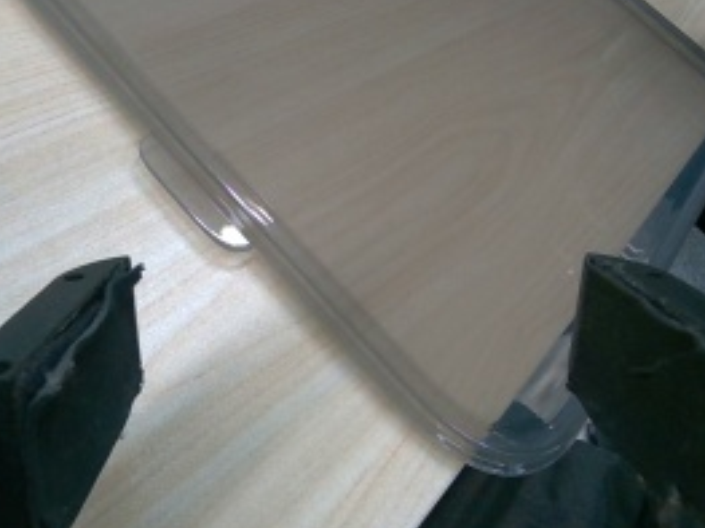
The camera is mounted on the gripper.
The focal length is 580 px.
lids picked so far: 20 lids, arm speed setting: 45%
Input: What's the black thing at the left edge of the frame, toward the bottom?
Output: A gripper finger
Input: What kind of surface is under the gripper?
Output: It's a light wood-grain tabletop.
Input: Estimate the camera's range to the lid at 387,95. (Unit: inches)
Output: 8.8
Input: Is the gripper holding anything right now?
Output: No, nothing between the jaws
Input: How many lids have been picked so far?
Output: 20 lids have been picked so far.
